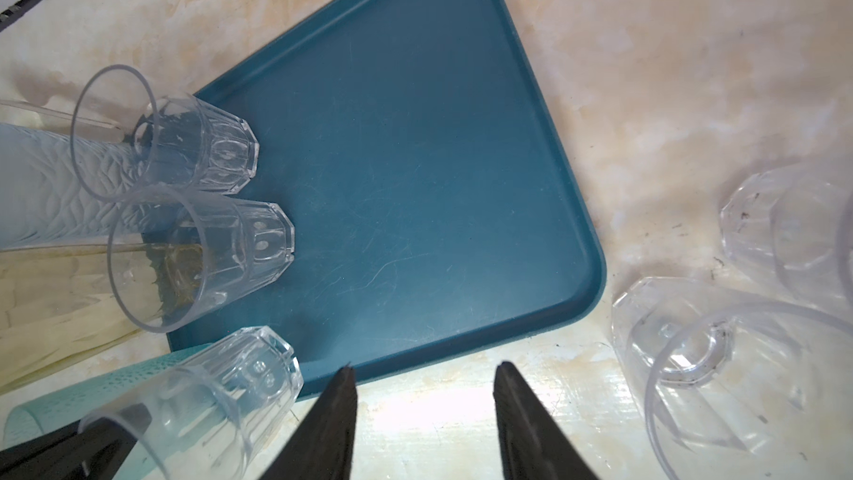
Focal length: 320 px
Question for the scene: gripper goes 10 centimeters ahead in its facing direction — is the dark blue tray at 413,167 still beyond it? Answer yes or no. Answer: yes
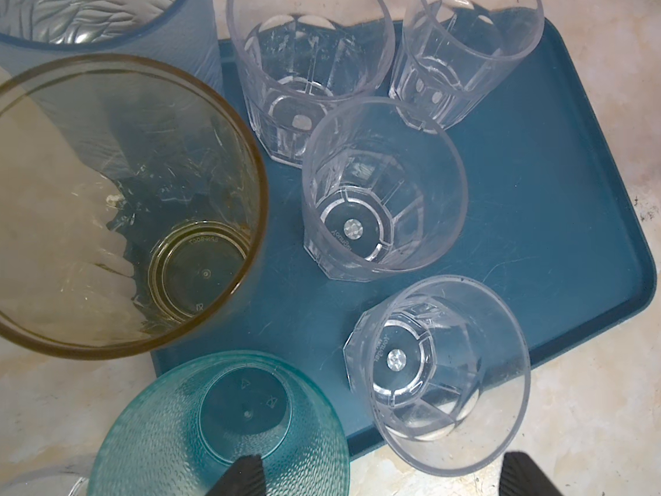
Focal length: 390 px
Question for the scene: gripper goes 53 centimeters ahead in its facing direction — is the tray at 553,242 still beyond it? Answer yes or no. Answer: no
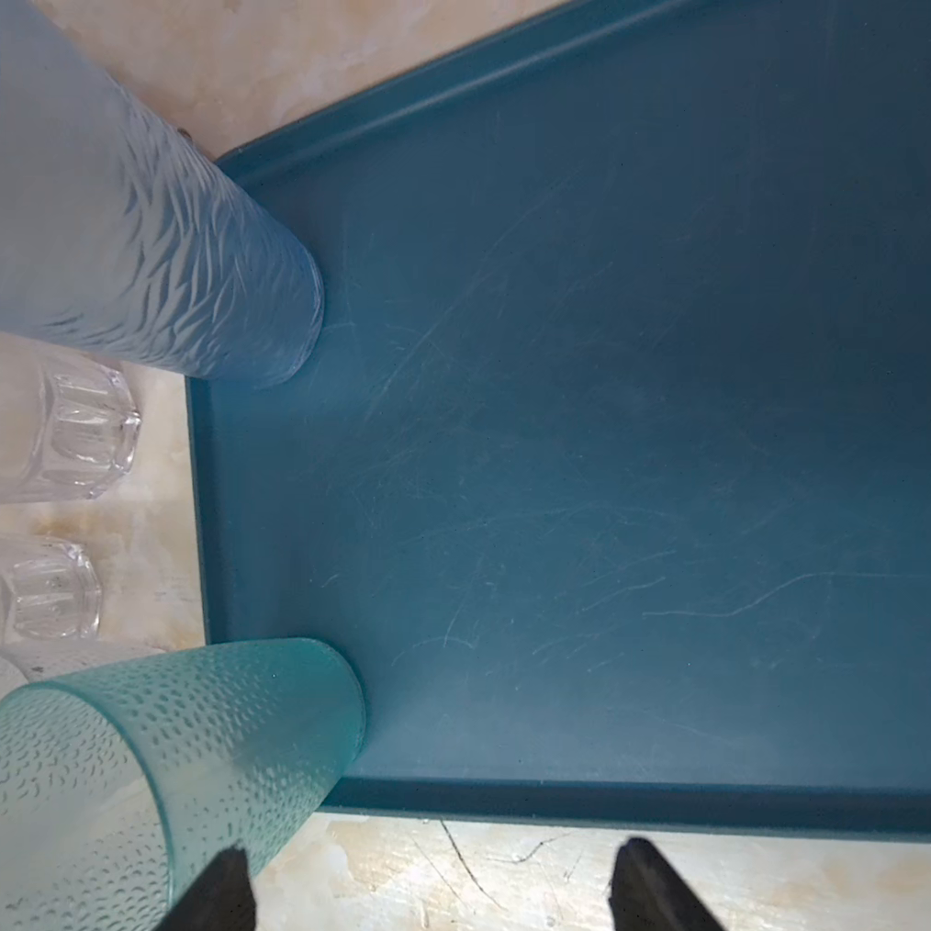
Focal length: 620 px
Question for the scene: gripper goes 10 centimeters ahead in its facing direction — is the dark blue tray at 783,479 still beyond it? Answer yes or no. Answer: yes
